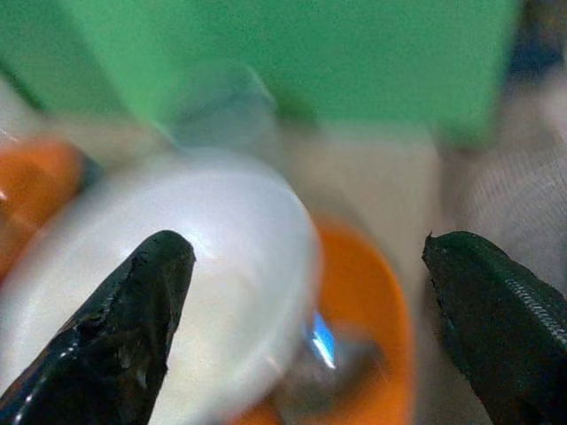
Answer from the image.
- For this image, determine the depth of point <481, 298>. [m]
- 0.075 meters
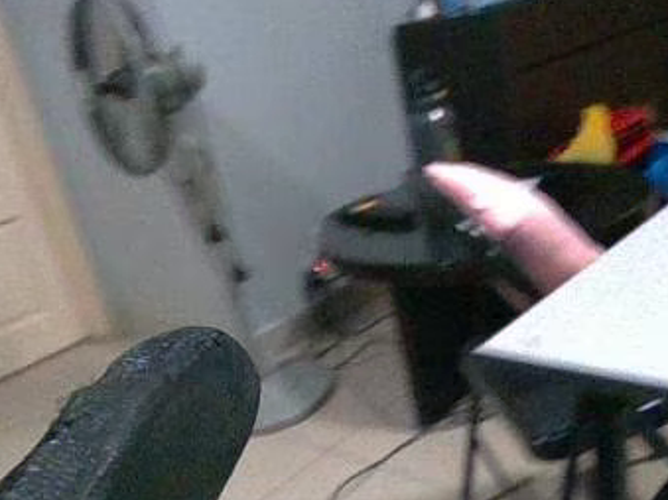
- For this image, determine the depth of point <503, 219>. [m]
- 0.960 meters
